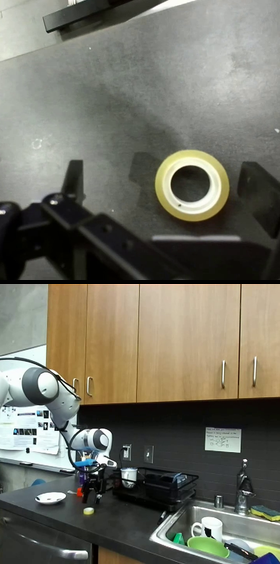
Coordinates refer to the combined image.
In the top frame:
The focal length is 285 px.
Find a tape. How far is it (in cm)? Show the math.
Pixel: (192, 156)
Endpoints: (154, 185), (229, 185)
Apparent size = 229 - 154 = 75 px
Actual size ≈ 4.7 cm
Distance from the camera = focal length · actual size / apparent size = 285 · 4.7 / 75 = 17.9 cm
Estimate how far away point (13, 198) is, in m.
0.225
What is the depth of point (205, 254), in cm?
8.8
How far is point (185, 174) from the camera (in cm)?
19.6
